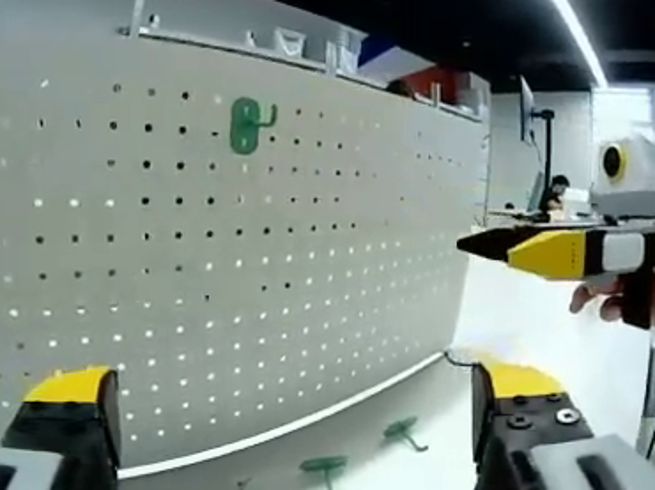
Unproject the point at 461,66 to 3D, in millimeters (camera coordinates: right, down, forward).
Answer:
(1838, -2302, 4355)

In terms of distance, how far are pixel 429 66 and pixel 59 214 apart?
4855 millimetres

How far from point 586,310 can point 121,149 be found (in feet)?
3.165

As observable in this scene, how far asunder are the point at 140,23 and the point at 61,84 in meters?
2.087

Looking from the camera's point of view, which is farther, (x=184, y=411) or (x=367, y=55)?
(x=367, y=55)

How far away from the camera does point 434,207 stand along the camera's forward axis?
0.477 meters

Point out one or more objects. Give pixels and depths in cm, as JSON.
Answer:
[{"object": "green hook", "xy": [248, 124], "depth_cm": 27.9}, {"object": "pegboard", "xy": [161, 245], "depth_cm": 25.4}]

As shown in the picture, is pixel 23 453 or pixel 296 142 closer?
pixel 23 453

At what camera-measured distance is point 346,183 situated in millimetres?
362

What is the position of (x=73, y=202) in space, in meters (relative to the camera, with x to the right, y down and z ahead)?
(-0.167, -0.024, 0.206)

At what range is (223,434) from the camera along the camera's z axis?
1.079 ft

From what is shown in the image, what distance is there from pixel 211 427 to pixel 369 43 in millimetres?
4143

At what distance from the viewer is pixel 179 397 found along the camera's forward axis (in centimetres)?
28.9

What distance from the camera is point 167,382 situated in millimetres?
279

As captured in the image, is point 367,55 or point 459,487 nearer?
point 459,487

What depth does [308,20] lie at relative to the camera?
304.6 cm

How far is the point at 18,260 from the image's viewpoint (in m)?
0.185

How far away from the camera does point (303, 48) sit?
2.753 m
